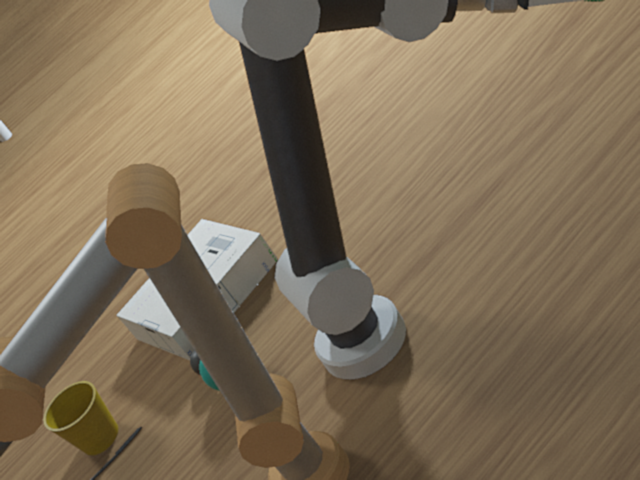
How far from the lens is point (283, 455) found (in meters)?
1.319

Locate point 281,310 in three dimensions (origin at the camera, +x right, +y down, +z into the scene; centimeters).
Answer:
(-5.6, 10.3, 167.5)

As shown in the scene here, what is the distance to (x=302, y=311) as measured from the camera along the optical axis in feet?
4.705

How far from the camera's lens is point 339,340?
4.874ft

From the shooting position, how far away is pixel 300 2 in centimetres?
124.1

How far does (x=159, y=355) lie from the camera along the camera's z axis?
1.739 m

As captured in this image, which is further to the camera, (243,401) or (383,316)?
(383,316)

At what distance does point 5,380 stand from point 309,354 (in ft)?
1.720

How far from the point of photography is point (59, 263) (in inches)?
82.03

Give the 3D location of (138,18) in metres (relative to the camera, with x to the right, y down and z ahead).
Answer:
(-0.432, -0.527, 2.738)

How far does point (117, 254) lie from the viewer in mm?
1126

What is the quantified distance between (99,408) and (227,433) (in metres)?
0.200

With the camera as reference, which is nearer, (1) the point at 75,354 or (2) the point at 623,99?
(2) the point at 623,99

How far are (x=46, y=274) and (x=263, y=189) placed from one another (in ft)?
1.473

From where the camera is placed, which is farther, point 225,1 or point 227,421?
point 227,421

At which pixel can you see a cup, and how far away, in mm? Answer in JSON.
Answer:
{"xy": [90, 426], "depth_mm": 1602}

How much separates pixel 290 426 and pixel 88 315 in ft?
0.914

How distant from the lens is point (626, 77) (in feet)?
5.507
